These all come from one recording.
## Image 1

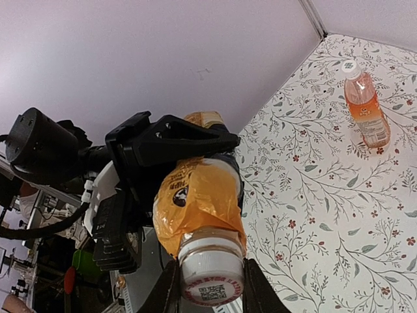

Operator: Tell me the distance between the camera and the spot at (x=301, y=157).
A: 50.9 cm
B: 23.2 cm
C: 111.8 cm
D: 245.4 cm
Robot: A: 50.9 cm
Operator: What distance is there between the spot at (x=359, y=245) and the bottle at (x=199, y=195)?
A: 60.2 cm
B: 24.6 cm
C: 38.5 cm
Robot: C: 38.5 cm
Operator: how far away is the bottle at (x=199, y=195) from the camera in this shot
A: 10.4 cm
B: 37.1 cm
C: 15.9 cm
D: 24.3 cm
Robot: A: 10.4 cm
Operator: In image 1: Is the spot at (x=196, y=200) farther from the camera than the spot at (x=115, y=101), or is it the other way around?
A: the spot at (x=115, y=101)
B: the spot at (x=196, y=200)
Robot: A: the spot at (x=115, y=101)
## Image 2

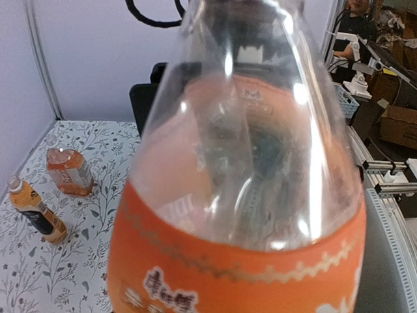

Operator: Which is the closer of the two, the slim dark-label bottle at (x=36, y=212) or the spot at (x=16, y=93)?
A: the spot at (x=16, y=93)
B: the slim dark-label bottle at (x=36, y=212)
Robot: B: the slim dark-label bottle at (x=36, y=212)
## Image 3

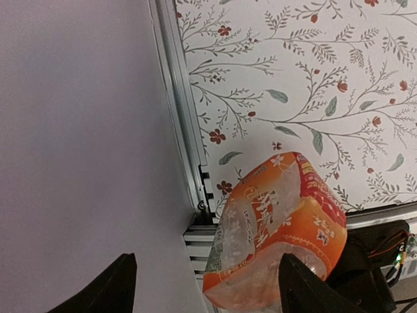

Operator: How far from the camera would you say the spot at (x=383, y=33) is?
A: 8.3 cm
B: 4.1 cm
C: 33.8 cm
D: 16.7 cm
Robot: D: 16.7 cm
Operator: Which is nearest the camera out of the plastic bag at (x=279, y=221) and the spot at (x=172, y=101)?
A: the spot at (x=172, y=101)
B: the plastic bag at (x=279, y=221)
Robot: B: the plastic bag at (x=279, y=221)
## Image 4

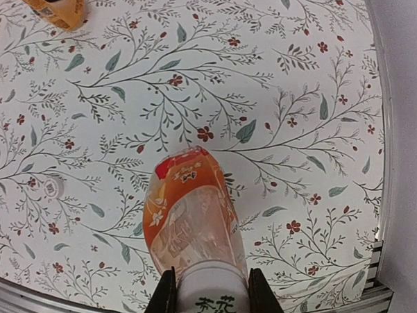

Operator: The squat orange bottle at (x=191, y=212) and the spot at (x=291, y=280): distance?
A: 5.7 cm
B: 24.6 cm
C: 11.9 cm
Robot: B: 24.6 cm
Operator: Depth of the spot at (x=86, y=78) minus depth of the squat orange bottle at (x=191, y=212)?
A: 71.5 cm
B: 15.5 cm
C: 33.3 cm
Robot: B: 15.5 cm
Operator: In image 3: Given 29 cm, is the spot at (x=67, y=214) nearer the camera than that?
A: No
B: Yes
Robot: B: Yes
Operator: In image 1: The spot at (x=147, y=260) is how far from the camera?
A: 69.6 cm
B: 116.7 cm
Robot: A: 69.6 cm
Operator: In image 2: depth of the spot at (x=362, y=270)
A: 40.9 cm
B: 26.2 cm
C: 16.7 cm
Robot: A: 40.9 cm
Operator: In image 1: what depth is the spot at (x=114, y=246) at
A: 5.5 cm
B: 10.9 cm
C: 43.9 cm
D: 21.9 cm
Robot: B: 10.9 cm
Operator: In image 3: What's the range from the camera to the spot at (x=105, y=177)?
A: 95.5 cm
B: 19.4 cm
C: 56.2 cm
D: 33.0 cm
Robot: B: 19.4 cm
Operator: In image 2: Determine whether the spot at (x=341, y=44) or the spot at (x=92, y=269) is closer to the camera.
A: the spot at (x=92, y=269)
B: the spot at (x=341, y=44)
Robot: A: the spot at (x=92, y=269)
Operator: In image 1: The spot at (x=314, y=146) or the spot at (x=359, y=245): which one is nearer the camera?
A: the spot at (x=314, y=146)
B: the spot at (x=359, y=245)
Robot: B: the spot at (x=359, y=245)
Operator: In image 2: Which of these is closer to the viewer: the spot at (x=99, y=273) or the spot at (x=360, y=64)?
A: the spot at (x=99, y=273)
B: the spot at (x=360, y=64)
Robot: A: the spot at (x=99, y=273)
